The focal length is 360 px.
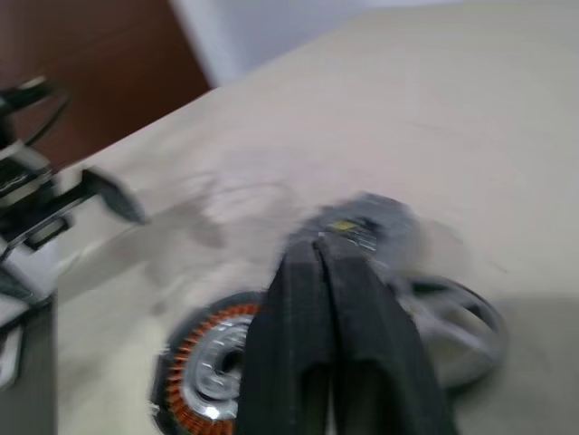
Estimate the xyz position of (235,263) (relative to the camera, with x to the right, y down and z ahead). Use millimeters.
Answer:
(-40, 39, 297)

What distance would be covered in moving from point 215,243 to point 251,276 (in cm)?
6.4

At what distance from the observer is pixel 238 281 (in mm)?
279

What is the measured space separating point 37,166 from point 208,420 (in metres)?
0.205

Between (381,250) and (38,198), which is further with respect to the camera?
(38,198)

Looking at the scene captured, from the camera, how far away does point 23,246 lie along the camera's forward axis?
0.256m

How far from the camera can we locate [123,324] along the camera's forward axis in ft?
0.945

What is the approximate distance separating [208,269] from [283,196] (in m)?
0.100

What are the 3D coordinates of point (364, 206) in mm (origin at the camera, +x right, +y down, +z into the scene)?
(52, -7, 236)

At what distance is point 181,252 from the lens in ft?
1.097

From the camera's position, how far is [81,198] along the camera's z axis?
27.0 centimetres

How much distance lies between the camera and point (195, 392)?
7.32 inches

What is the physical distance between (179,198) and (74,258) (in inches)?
5.20

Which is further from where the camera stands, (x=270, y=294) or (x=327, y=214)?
(x=327, y=214)

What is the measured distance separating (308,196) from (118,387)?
21.2cm

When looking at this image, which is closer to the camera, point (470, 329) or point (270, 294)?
point (270, 294)

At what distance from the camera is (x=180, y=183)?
444mm

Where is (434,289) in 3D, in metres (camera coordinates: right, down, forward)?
(0.076, 0.037, 0.181)

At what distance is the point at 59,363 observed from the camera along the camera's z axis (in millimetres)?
281

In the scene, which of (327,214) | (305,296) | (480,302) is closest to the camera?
(305,296)

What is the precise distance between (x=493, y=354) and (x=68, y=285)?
37.2cm

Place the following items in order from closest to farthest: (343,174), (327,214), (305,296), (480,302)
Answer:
(305,296), (480,302), (327,214), (343,174)

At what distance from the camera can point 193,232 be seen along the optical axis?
1.152 ft
